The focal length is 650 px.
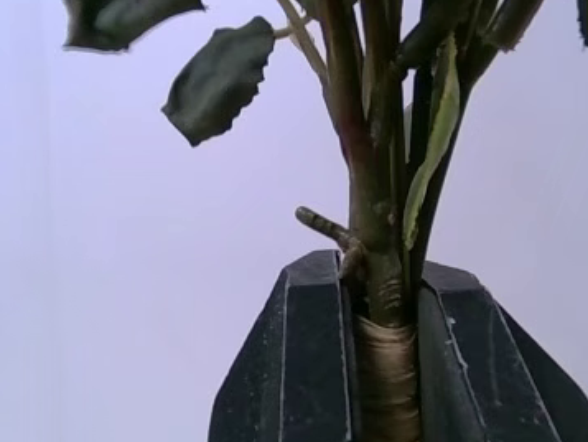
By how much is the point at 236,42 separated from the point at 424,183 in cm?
4.4

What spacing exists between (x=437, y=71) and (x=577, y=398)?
0.04 meters

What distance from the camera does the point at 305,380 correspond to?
67 millimetres

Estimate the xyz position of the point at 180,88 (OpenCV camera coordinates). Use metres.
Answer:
(-0.019, -0.022, 0.111)

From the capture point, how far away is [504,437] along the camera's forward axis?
6.2 centimetres

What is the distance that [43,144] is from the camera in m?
0.69

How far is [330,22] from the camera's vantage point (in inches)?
3.38

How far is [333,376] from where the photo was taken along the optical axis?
0.07 metres

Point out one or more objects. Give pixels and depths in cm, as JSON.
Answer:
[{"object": "rose bouquet", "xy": [368, 68], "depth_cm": 8.4}]

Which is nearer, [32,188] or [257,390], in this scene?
[257,390]

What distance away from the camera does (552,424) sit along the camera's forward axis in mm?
64

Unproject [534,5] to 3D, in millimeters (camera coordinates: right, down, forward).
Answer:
(34, -31, 91)

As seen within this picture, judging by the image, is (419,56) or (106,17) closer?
(419,56)

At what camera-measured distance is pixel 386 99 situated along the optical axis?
8.2 centimetres

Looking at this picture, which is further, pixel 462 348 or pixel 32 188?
pixel 32 188

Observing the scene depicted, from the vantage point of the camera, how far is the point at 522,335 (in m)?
0.08

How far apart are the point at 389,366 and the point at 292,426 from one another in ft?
0.09
